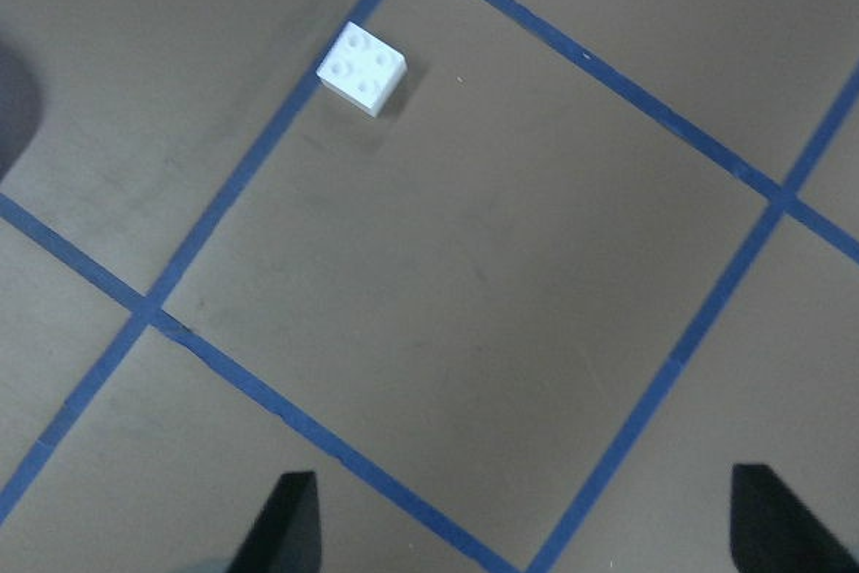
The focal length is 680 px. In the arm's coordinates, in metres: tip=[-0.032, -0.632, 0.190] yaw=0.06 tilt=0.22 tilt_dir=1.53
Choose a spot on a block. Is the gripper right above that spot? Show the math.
Block: at (361, 67)
Where the gripper would land: (488, 398)
Offset right in the image ≈ -0.061 m
Offset up in the image ≈ 0.167 m
Image right, in the arm's axes = (cos(yaw), sin(yaw)) = (cos(0.06), sin(0.06)) = (0.998, 0.060)
Image up, in the arm's axes = (-sin(yaw), cos(yaw)) = (-0.060, 0.998)
Move = offset right · image right + offset up · image up = -0.061 · (0.998, 0.060) + 0.167 · (-0.060, 0.998) = (-0.071, 0.163) m
Target = tip + move = (-0.032, -0.632) + (-0.071, 0.163) = (-0.103, -0.469) m
Distance to move = √((-0.071)² + 0.163²) = 0.178 m
Lined up (within 0.02 m)? 0.178 ≥ 0.02, so no
